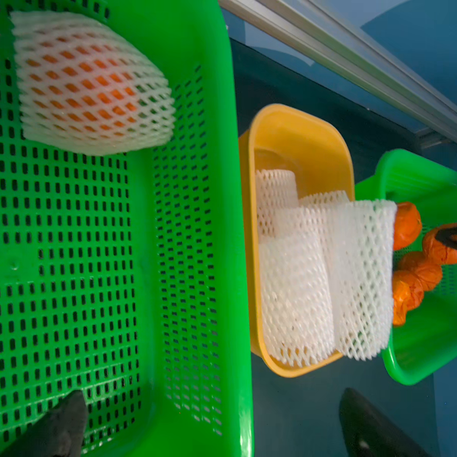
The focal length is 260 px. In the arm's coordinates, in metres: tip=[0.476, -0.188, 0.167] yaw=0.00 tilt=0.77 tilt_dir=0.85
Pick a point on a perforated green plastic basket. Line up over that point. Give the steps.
Perforated green plastic basket: at (51, 270)
Where the gripper would land: (121, 317)
Error right in the image ≈ -0.052 m
Error up in the image ≈ 0.038 m
Image right, in the arm's axes = (cos(yaw), sin(yaw)) = (cos(0.00), sin(0.00)) = (1.000, 0.000)
Image up, in the arm's axes = (-sin(yaw), cos(yaw)) = (0.000, 1.000)
Move = error right · image right + error up · image up = -0.052 · (1.000, 0.000) + 0.038 · (0.000, 1.000) = (-0.052, 0.038) m
Target = tip + move = (0.476, -0.188) + (-0.052, 0.038) = (0.424, -0.150) m
Length of the move = √((-0.052)² + 0.038²) = 0.064 m
Lined up already (within 0.02 m)? 0.064 ≥ 0.02, so no
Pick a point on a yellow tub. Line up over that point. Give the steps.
Yellow tub: at (290, 140)
Where the gripper would land: (121, 317)
Error right in the image ≈ 0.171 m
Error up in the image ≈ 0.172 m
Image right, in the arm's axes = (cos(yaw), sin(yaw)) = (cos(0.00), sin(0.00)) = (1.000, 0.000)
Image up, in the arm's axes = (-sin(yaw), cos(yaw)) = (0.000, 1.000)
Move = error right · image right + error up · image up = 0.171 · (1.000, 0.000) + 0.172 · (0.000, 1.000) = (0.171, 0.172) m
Target = tip + move = (0.476, -0.188) + (0.171, 0.172) = (0.647, -0.016) m
Length of the move = √(0.171² + 0.172²) = 0.243 m
Lined up already (within 0.02 m)? 0.243 ≥ 0.02, so no
